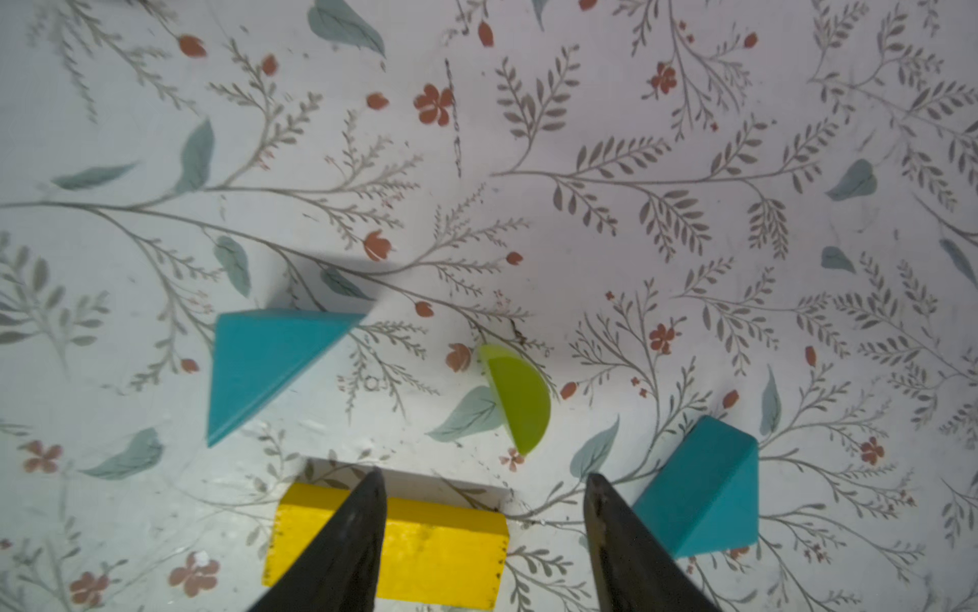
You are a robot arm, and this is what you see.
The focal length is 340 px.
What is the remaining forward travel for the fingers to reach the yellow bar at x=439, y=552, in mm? Approximately 16 mm.
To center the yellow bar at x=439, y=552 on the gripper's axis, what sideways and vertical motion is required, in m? Left: 0.019 m / down: 0.055 m.
